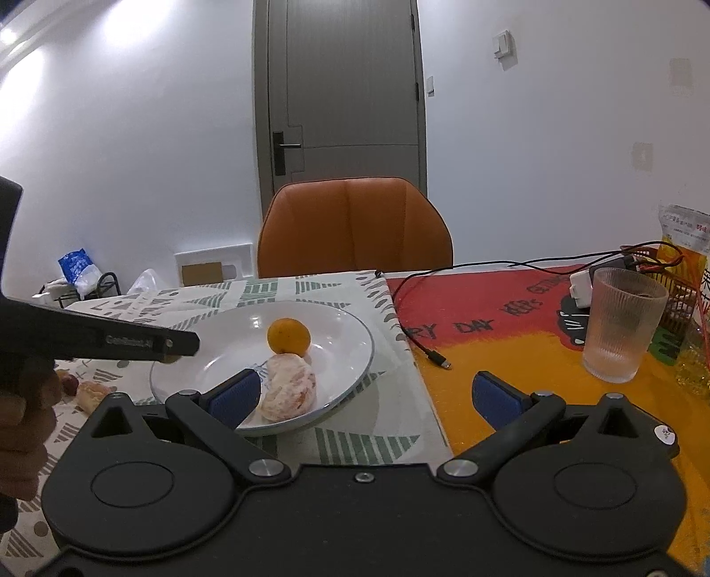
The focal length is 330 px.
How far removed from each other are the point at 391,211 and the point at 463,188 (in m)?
0.642

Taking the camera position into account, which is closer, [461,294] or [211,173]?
[461,294]

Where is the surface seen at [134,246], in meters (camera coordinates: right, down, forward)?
(-1.358, -0.277, 1.595)

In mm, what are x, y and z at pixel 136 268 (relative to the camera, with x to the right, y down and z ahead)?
(-1366, -148, 1634)

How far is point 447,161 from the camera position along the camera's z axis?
1.433 metres

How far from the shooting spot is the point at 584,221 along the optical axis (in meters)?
0.664

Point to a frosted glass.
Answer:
(623, 324)

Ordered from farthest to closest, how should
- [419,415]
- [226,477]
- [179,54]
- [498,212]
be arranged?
[179,54]
[498,212]
[419,415]
[226,477]

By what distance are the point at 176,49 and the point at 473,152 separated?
169.2cm

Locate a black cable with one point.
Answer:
(426,350)

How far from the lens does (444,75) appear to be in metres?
1.264

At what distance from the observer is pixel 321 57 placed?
1420 millimetres

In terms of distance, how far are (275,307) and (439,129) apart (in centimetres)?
143.9

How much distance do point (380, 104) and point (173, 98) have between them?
1150mm

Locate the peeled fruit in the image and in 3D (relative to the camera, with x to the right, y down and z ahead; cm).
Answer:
[288,393], at (-6.1, 7.9, 25.1)

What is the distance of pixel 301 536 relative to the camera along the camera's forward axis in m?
0.040

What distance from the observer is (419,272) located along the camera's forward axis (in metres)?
0.597

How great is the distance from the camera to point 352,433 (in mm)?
237

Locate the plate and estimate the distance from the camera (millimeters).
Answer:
(351, 350), 301 millimeters

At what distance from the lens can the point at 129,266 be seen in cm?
162.5

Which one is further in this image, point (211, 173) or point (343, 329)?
point (211, 173)
